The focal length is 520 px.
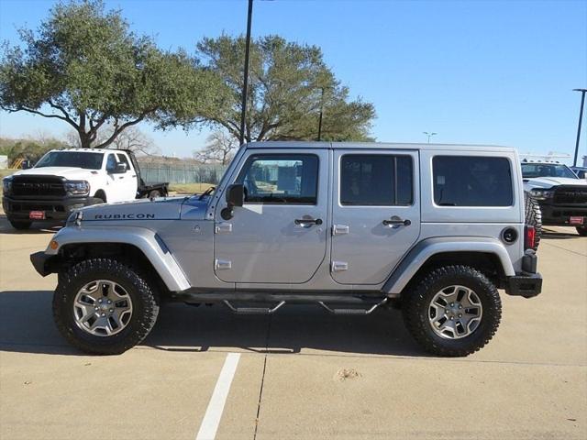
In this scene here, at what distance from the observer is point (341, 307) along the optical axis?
15.1 feet

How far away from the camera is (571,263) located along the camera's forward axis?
9.57 meters

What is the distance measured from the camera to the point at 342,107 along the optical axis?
36.1 metres

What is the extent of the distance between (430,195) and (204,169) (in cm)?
4279

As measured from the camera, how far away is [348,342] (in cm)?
506

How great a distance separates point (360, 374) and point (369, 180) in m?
1.68

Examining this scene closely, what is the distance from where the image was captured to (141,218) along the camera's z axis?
462 centimetres

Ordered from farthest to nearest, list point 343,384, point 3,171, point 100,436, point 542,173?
point 3,171
point 542,173
point 343,384
point 100,436

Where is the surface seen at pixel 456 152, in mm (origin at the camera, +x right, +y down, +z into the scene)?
(1466, -607, 4699)

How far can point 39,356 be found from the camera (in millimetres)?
4543

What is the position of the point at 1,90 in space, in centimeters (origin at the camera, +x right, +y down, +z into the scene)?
(-1033, -459, 1845)

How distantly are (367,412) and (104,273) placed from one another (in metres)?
2.50

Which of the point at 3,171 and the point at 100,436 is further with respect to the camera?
the point at 3,171

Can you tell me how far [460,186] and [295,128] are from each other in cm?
3188

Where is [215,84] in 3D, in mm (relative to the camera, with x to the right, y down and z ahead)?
(-3401, -5937, 22906)

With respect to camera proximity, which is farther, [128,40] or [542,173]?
[128,40]

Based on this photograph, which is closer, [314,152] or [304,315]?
[314,152]

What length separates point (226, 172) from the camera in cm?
473

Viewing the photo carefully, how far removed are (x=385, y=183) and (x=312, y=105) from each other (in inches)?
1216

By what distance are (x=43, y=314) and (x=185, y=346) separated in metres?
1.91

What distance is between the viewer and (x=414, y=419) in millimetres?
3559

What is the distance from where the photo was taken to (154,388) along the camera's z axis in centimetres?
396

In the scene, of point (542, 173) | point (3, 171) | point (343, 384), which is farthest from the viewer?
point (3, 171)
